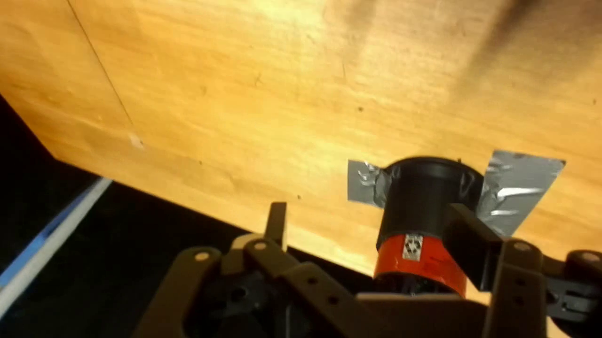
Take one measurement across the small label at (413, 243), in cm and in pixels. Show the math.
Real span ~ 2.1 cm
Edges: (410, 259), (415, 234)
Span in pixels = sqrt((415 - 410)**2 + (259 - 234)**2) = 25 px
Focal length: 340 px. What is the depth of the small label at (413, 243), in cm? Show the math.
Distance = focal length * real span / span in pixels = 340 * 2.1 / 25 = 28.6 cm
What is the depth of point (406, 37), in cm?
22.8
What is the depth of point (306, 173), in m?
0.390
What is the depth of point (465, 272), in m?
0.143
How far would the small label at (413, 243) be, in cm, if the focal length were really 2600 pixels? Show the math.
Distance = focal length * real span / span in pixels = 2600 * 2.1 / 25 = 218.4 cm
